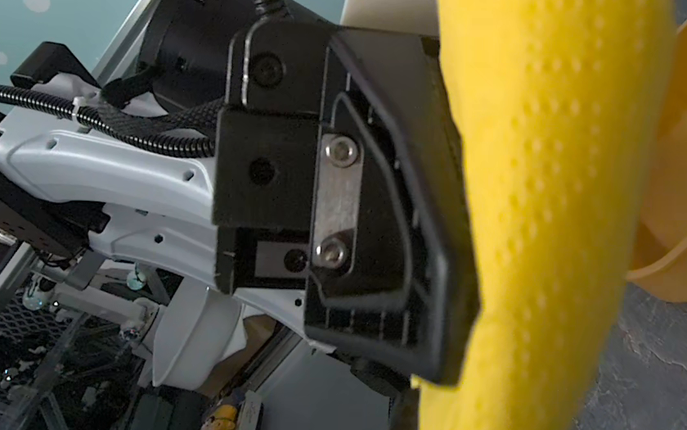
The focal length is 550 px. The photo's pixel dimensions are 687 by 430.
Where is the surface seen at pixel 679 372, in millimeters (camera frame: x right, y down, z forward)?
(227, 99, 354)

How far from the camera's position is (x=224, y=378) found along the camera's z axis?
99.7 cm

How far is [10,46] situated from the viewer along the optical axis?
27.26 inches

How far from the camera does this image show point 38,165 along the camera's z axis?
35.5cm

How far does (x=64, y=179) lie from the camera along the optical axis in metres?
0.355

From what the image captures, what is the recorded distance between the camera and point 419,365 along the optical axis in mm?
73

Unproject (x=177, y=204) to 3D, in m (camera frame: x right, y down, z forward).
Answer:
(-0.082, -0.008, 0.314)

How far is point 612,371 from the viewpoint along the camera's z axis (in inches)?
15.71

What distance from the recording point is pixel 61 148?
1.150ft

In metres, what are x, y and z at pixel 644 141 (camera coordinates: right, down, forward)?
(0.030, -0.007, 0.050)

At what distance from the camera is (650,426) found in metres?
0.357

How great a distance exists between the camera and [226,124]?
5.53 inches
